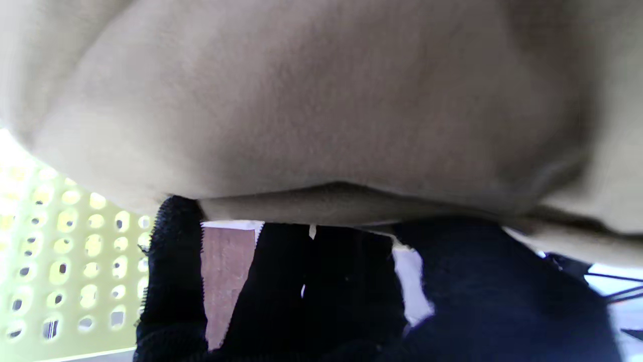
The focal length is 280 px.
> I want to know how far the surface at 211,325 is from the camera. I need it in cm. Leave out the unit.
52.0
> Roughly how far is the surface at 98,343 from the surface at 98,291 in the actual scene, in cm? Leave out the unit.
3.4
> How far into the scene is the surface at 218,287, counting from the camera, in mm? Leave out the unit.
551
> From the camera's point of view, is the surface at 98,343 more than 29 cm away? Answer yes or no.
No.
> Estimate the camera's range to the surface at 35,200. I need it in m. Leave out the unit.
0.192
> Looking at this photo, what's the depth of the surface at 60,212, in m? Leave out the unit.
0.195
